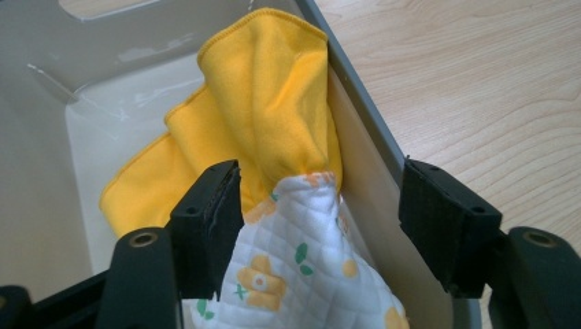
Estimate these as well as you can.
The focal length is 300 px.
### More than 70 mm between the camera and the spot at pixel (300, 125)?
Yes

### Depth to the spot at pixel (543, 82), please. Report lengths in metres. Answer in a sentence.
The estimated depth of the spot at pixel (543, 82) from the camera is 0.252 m.

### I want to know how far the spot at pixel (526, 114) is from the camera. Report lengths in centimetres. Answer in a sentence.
The distance between the lens and the spot at pixel (526, 114) is 24.1 cm.

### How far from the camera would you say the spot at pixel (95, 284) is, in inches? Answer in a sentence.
Along the camera's viewing axis, the spot at pixel (95, 284) is 2.4 in out.

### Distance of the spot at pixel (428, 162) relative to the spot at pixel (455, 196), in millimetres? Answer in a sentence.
The distance of the spot at pixel (455, 196) from the spot at pixel (428, 162) is about 165 mm.

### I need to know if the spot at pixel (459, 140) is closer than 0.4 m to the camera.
Yes

